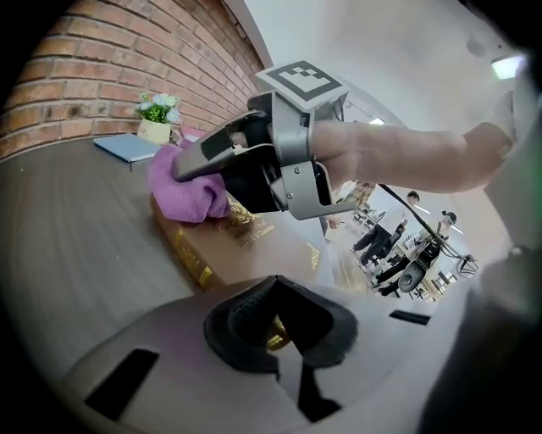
Distance of the spot at column 215, row 116 from the lens? Answer: The spot at column 215, row 116 appears at a camera distance of 66.1 cm.
what's the real distance the book at pixel column 253, row 249 to the cloth at pixel column 182, row 195 Answer: The cloth at pixel column 182, row 195 lies at a distance from the book at pixel column 253, row 249 of about 9.8 cm.
depth of the cloth at pixel column 182, row 195 Answer: The z-distance from the camera to the cloth at pixel column 182, row 195 is 12.0 cm.
If you stretched a string from the spot at column 268, row 98 straight to the spot at column 318, row 264, how long would it be? Answer: The segment joining the spot at column 268, row 98 and the spot at column 318, row 264 has a length of 20.8 cm.
